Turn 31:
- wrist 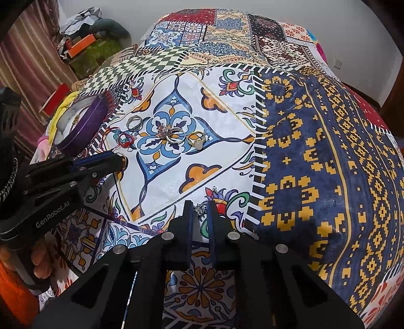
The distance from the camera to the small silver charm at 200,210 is 0.125m.
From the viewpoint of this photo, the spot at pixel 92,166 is 0.125m away.
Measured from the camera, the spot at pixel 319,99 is 0.110m away.
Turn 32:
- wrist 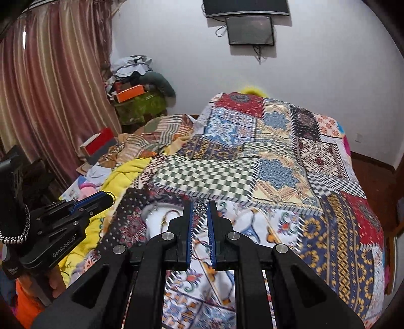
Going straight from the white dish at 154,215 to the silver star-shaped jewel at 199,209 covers 0.097m.
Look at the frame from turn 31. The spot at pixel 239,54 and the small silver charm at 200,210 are 0.281m apart.
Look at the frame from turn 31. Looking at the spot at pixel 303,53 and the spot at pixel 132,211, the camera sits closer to the spot at pixel 132,211.
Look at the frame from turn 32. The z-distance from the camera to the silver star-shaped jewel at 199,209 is 0.326m.
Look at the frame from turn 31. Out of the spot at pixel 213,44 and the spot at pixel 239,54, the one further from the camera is the spot at pixel 213,44.
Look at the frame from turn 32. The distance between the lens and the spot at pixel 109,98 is 1.456m.
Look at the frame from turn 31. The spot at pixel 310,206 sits 0.070m from the camera.
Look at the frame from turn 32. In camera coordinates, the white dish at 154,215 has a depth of 0.302m.
